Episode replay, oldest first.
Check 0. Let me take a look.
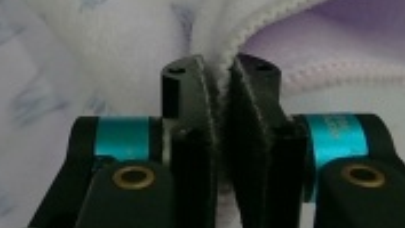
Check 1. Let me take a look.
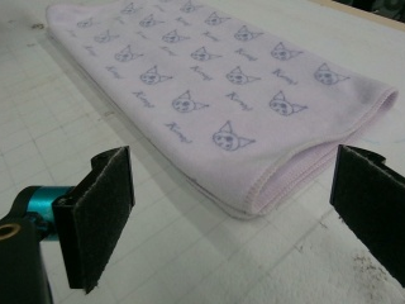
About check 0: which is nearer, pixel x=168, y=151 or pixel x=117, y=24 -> Pixel x=168, y=151 is nearer the lens.
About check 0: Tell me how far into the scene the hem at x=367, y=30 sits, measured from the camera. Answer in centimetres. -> It's about 17 cm away.
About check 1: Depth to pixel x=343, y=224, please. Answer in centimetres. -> Depth: 17 cm.
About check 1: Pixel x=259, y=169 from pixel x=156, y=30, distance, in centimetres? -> They're about 24 cm apart.
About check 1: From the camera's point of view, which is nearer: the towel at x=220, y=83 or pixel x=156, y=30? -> The towel at x=220, y=83 is closer.
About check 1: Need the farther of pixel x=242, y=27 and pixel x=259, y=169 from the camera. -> The more distant is pixel x=242, y=27.
